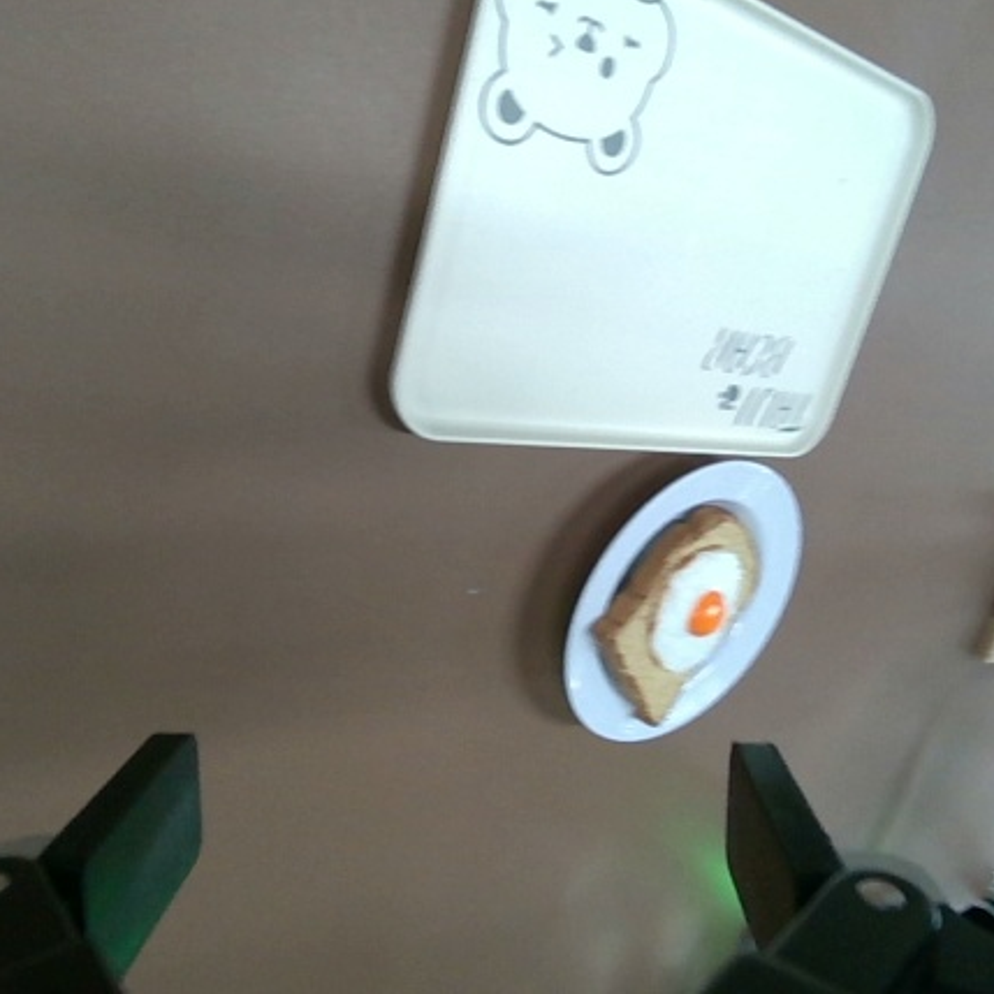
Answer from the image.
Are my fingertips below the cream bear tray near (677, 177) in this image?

yes

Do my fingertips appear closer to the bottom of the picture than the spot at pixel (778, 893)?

no

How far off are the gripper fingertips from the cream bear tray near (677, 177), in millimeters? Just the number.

427

